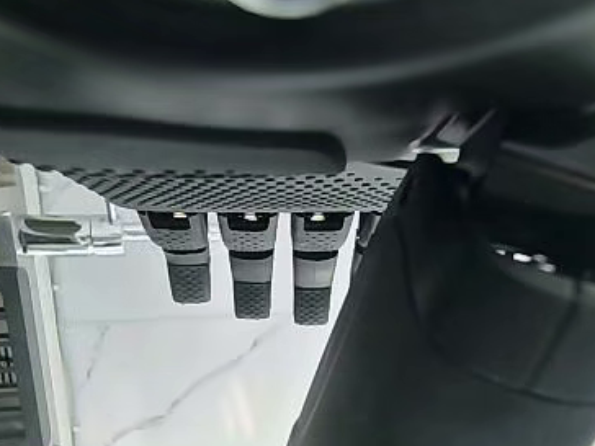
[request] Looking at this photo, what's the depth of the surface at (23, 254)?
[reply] It's about 19.4 in away.
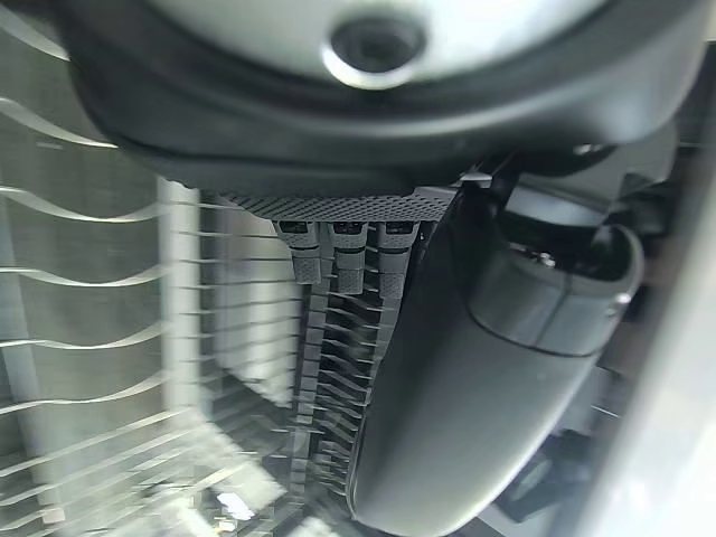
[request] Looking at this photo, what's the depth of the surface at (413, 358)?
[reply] It's about 2.5 in away.
